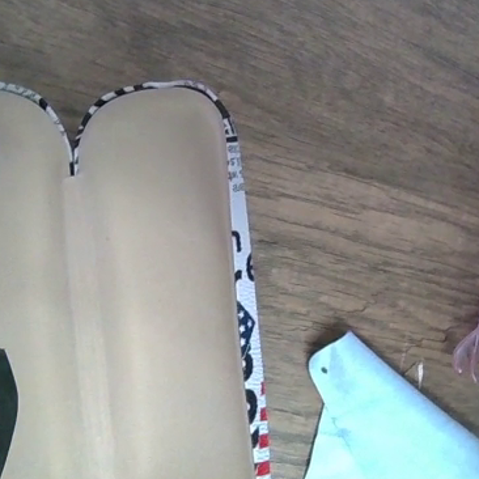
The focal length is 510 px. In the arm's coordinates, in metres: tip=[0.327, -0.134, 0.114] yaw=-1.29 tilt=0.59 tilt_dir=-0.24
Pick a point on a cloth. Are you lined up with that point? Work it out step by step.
Cloth: pixel (386, 443)
Going straight down, the gripper lands at: (172, 308)
Error right in the picture ≈ 0.094 m
Error up in the picture ≈ -0.066 m
Picture right, in the arm's axes = (cos(yaw), sin(yaw)) = (cos(-1.29), sin(-1.29)) = (0.277, -0.961)
Picture up, in the arm's axes = (-sin(yaw), cos(yaw)) = (0.961, 0.277)
Move = error right · picture right + error up · picture up = 0.094 · (0.277, -0.961) + (-0.066) · (0.961, 0.277) = (-0.037, -0.109) m
Target = tip + move = (0.327, -0.134) + (-0.037, -0.109) = (0.290, -0.243) m
Distance to move = √((-0.037)² + (-0.109)²) = 0.115 m
Lined up (within 0.02 m)? 0.115 ≥ 0.02, so no
